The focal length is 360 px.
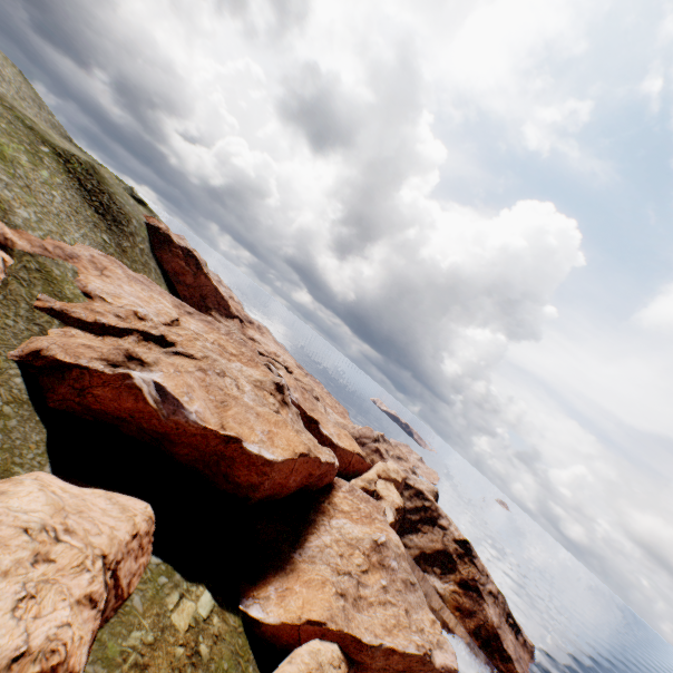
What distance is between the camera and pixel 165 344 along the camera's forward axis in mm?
39718

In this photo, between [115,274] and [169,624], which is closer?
[169,624]

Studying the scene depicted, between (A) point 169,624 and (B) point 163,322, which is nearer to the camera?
(A) point 169,624

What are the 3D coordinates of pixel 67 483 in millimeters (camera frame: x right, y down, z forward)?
(-17408, 9480, 22726)

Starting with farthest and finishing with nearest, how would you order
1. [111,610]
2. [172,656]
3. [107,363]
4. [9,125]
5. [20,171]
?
1. [9,125]
2. [20,171]
3. [107,363]
4. [172,656]
5. [111,610]

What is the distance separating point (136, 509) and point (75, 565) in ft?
23.3

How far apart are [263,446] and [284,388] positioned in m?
21.1

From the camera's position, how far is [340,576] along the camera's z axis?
123 feet

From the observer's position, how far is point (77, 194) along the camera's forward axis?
51.9 meters

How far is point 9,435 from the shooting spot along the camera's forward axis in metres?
22.1

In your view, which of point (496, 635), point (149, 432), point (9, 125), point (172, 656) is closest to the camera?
point (172, 656)

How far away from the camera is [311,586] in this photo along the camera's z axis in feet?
109

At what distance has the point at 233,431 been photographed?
1311 inches

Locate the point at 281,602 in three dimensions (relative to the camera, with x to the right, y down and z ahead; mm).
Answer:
(-4894, 23357, 31003)

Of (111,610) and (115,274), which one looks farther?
(115,274)

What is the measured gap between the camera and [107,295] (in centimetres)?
3989

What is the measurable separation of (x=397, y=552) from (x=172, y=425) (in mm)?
32899

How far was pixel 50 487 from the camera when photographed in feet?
68.2

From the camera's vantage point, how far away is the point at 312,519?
45.4 metres

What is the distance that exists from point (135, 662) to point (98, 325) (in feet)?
88.0

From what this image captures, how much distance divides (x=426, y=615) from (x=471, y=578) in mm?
31886

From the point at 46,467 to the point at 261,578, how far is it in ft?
69.6

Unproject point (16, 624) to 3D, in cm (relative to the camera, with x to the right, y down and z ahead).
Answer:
(-1266, 1137, 1381)
